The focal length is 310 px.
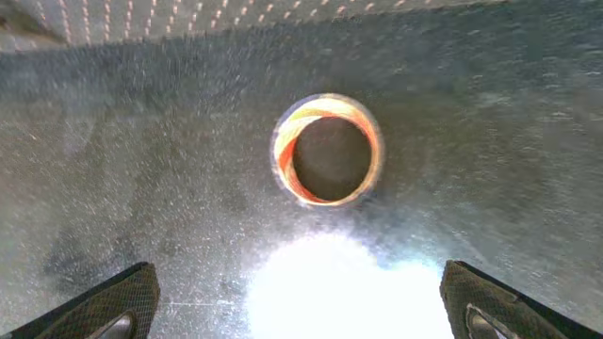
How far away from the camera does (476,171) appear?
25.3 centimetres

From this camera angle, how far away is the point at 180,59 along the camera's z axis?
0.327m

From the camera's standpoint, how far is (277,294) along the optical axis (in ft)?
0.920

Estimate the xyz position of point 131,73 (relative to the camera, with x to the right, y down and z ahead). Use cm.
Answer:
(-18.7, -10.9, 34.0)

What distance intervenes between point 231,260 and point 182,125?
5.77 inches

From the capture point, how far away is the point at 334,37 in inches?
11.36

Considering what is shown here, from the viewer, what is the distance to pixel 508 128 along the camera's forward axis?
249 millimetres

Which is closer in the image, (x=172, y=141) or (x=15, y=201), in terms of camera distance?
(x=172, y=141)

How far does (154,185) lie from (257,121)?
130 millimetres

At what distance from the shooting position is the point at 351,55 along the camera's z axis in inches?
11.16

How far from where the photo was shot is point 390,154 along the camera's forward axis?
0.885ft

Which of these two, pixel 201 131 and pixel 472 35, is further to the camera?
pixel 201 131

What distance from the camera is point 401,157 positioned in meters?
0.267

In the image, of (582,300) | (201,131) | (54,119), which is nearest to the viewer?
(582,300)

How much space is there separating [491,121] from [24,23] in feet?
1.528

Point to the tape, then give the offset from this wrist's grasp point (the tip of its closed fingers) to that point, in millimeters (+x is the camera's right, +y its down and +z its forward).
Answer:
(282, 161), offset (-15, -40, 159)

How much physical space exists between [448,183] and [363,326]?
141mm

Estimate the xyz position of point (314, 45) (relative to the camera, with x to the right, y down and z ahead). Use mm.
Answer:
(14, -121, 293)
